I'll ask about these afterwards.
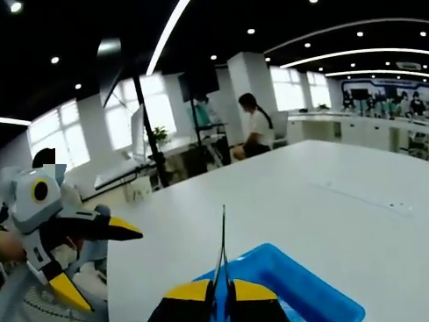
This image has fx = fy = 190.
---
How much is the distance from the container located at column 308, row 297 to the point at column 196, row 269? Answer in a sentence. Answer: The 3D distance between the container located at column 308, row 297 and the point at column 196, row 269 comes to 0.187m.
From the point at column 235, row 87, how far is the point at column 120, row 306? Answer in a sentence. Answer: Going straight from the point at column 235, row 87 to the point at column 120, row 306 covers 4.480m.
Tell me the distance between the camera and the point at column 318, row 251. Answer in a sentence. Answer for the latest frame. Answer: The point at column 318, row 251 appears at a camera distance of 0.243m.
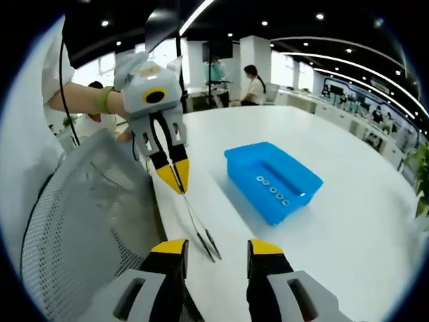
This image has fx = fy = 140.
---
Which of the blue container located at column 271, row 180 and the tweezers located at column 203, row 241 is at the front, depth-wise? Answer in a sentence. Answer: Of the blue container located at column 271, row 180 and the tweezers located at column 203, row 241, nearest the camera position is the tweezers.
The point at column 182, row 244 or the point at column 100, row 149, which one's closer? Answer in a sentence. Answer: Of the point at column 100, row 149 and the point at column 182, row 244, nearest the camera position is the point at column 182, row 244.
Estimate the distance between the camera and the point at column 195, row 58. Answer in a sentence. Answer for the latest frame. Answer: The z-distance from the camera to the point at column 195, row 58 is 3.250m.
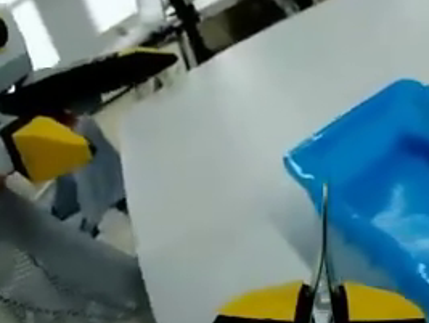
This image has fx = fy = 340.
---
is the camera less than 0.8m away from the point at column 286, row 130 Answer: Yes
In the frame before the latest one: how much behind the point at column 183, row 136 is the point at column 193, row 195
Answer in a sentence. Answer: Relative to the point at column 183, row 136, the point at column 193, row 195 is further back by 0.062m.
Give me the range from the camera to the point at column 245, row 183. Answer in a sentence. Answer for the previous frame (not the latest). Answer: The range from the camera to the point at column 245, row 183 is 0.239m.
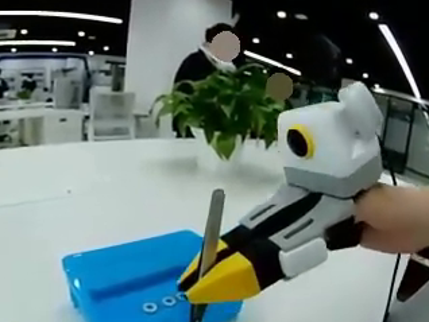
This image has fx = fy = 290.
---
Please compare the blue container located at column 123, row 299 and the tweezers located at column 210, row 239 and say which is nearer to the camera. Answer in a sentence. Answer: Depth-wise, of the blue container located at column 123, row 299 and the tweezers located at column 210, row 239, the nearer is the tweezers.
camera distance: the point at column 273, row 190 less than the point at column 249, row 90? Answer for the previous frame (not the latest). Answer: Yes
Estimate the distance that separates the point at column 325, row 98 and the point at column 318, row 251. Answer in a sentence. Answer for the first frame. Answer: From the point at column 325, row 98 to the point at column 318, row 251 it is 7.225m.
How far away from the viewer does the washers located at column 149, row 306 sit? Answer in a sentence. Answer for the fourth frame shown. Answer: The washers located at column 149, row 306 have a depth from the camera of 0.267m.
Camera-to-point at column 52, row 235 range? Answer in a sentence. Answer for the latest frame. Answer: By my estimate, the point at column 52, row 235 is 0.373m from the camera.
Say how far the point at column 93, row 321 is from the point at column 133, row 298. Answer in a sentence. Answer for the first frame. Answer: Taking depth into account, the point at column 93, row 321 and the point at column 133, row 298 are 0.087m apart.
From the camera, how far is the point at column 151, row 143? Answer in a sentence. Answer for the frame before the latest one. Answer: The estimated depth of the point at column 151, row 143 from the camera is 0.518m.
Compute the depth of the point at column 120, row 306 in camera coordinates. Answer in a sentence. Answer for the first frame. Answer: The image puts the point at column 120, row 306 at a depth of 0.199m.
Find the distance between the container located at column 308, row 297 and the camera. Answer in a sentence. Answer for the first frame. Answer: From the lens, the container located at column 308, row 297 is about 0.152m away.
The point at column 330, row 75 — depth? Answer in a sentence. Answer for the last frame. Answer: The point at column 330, row 75 lies at roughly 1.977m from the camera.
